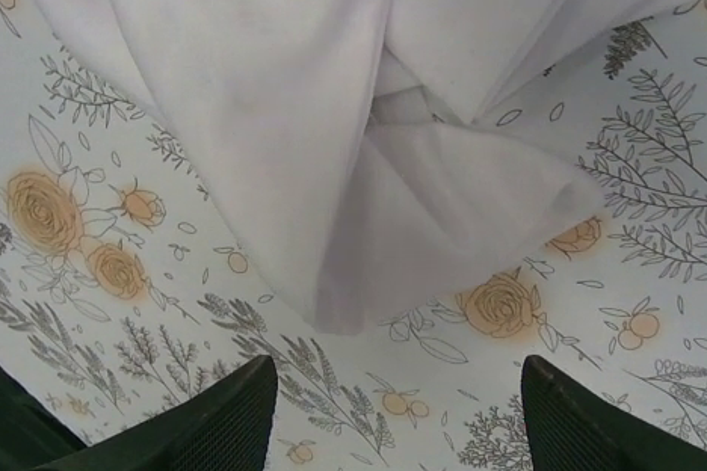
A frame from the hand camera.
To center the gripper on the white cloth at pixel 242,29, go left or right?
left
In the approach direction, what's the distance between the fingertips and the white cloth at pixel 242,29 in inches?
3.4
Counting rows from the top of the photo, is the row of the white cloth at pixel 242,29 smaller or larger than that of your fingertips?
smaller
